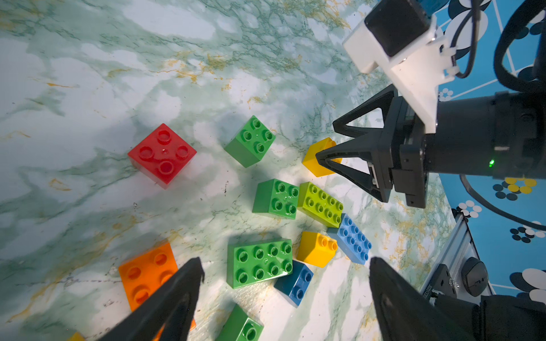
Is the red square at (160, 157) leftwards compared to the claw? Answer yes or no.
Yes.
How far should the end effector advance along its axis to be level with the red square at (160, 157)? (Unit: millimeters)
About 64 mm.
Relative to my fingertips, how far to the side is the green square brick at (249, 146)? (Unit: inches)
Close to 1.2 in to the left.
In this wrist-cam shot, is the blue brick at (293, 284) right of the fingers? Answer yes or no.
Yes.
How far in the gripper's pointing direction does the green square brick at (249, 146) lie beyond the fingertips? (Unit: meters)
Looks like 0.105 m.
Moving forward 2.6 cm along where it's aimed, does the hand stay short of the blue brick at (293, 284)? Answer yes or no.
Yes.
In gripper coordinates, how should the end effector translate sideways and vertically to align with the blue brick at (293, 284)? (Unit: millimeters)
It's 11 mm to the right and 99 mm down in the gripper's frame.
